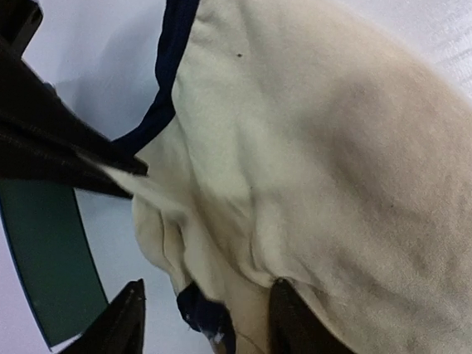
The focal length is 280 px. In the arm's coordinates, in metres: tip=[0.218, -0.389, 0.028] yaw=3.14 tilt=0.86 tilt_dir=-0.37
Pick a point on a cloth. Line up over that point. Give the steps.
Cloth: at (313, 158)
Where the gripper would land: (226, 285)
Offset right in the image ≈ 0.026 m
Offset up in the image ≈ 0.052 m
Image right, in the arm's axes = (cos(yaw), sin(yaw)) = (cos(3.14), sin(3.14)) = (-1.000, 0.002)
Image up, in the arm's axes = (-sin(yaw), cos(yaw)) = (-0.002, -1.000)
Move = offset right × image right + offset up × image up = 0.026 × (-1.000, 0.002) + 0.052 × (-0.002, -1.000) = (-0.026, -0.052) m
Goal = tip + move = (0.218, -0.389) + (-0.026, -0.052) = (0.192, -0.441) m
Length of the move = √((-0.026)² + (-0.052)²) = 0.058 m
Lined up already (within 0.02 m)? 0.058 ≥ 0.02, so no
